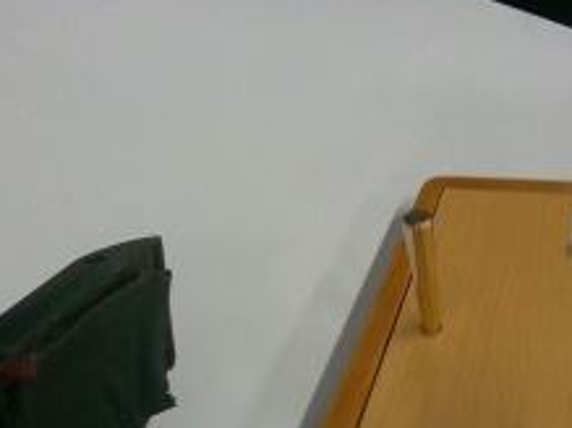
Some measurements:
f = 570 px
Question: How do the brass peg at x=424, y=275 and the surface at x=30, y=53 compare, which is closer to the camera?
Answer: brass peg at x=424, y=275

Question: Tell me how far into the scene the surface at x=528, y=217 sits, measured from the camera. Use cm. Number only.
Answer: 20.4

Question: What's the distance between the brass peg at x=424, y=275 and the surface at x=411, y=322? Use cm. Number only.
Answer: 2.3

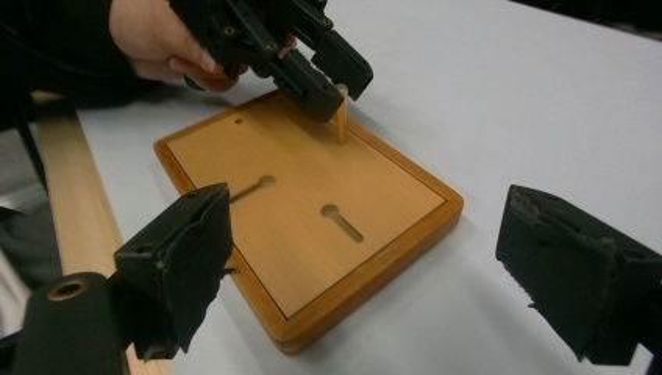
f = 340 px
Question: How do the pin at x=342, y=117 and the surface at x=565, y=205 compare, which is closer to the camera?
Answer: surface at x=565, y=205

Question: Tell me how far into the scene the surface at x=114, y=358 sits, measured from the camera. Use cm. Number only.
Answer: 4.6

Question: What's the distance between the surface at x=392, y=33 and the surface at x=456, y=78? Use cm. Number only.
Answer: 11.6

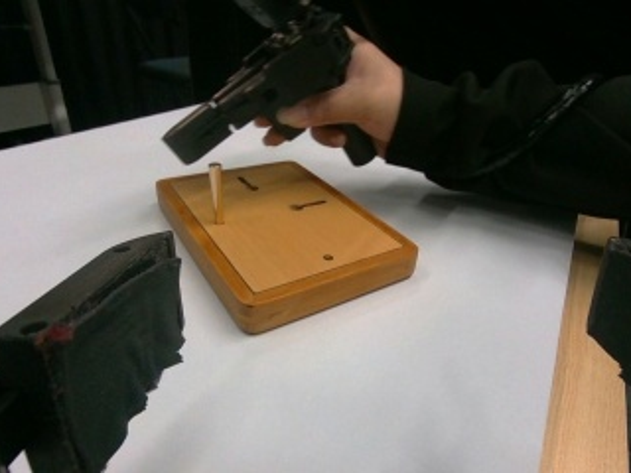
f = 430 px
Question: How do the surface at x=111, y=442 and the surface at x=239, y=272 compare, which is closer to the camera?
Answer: surface at x=111, y=442

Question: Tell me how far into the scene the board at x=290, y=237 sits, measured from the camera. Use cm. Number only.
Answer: 27.2

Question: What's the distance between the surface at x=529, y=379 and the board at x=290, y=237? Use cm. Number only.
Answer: 15.6

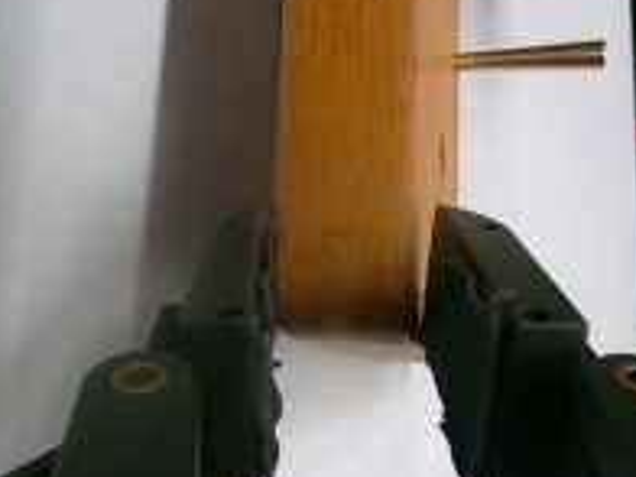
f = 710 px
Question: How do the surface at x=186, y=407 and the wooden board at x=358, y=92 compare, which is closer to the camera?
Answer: surface at x=186, y=407

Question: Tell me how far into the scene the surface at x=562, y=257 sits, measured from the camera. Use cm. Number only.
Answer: 35.6

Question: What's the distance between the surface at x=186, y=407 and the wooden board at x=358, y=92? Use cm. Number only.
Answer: 5.4

